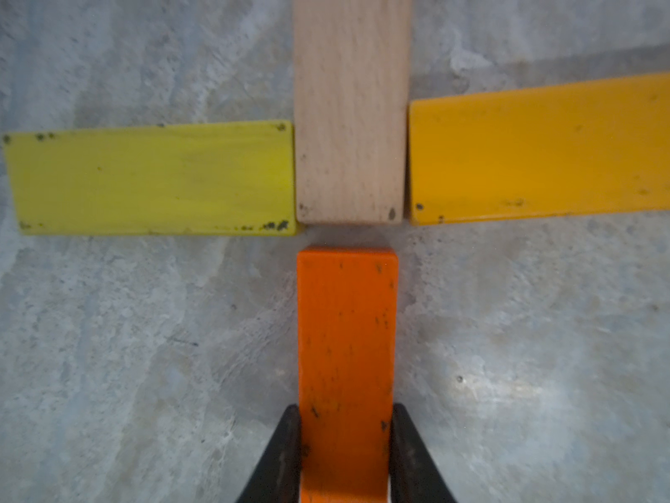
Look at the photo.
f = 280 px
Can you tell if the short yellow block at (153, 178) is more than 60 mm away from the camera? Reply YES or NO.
YES.

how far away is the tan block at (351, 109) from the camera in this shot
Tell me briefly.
From the lens, the tan block at (351, 109) is about 71 mm away.

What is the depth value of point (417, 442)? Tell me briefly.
Point (417, 442) sits 73 mm from the camera.

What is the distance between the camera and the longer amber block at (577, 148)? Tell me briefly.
The longer amber block at (577, 148) appears at a camera distance of 65 mm.

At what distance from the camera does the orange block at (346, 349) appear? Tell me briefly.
Looking through the camera, the orange block at (346, 349) is about 81 mm away.

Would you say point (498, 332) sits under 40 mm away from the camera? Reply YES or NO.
NO.

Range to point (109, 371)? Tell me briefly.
The camera is separated from point (109, 371) by 114 mm.

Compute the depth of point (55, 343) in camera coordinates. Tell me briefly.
In camera coordinates, point (55, 343) has a depth of 115 mm.

